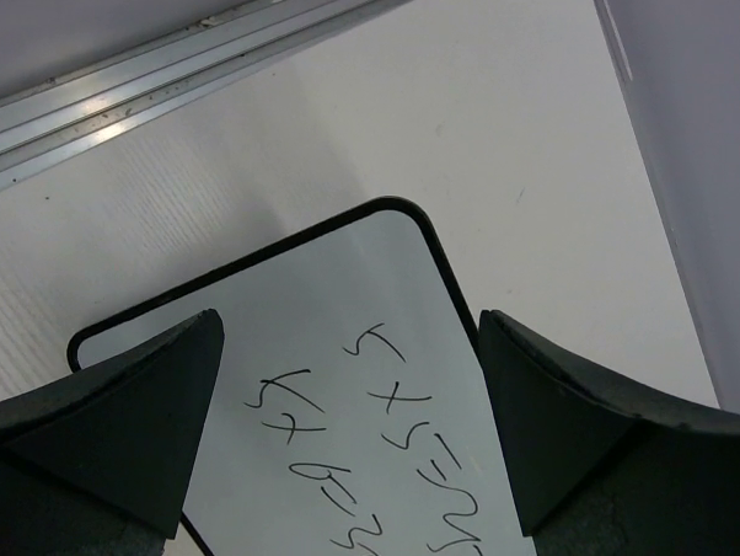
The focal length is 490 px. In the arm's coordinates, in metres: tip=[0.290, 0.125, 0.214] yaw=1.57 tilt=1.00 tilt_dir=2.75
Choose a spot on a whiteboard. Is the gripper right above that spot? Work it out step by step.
Whiteboard: at (349, 442)
Going straight down, the gripper lands at: (257, 302)
Error right in the picture ≈ 0.051 m
Error up in the picture ≈ -0.077 m
Picture right, in the arm's axes = (cos(yaw), sin(yaw)) = (cos(1.57), sin(1.57)) = (0.001, 1.000)
Picture up, in the arm's axes = (-sin(yaw), cos(yaw)) = (-1.000, 0.001)
Move = error right × picture right + error up × picture up = 0.051 × (0.001, 1.000) + (-0.077) × (-1.000, 0.001) = (0.077, 0.051) m
Goal = tip + move = (0.290, 0.125) + (0.077, 0.051) = (0.367, 0.176) m
Length of the move = √(0.077² + 0.051²) = 0.092 m
Lined up (within 0.02 m)? 0.092 ≥ 0.02, so no
